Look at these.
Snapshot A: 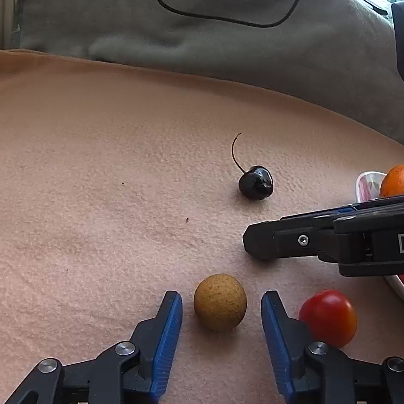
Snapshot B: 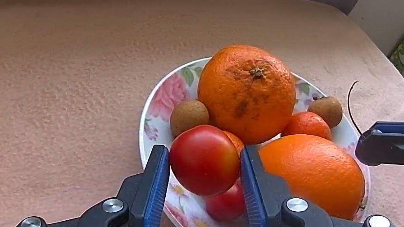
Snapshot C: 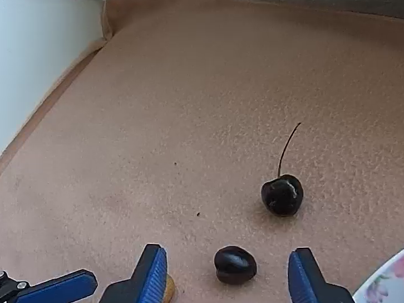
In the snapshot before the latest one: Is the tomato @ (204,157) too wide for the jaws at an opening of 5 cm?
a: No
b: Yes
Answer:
a: No
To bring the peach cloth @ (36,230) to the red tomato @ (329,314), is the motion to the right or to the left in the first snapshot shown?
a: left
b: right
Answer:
b: right
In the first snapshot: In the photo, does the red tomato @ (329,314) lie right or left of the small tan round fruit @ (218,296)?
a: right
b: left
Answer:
a: right
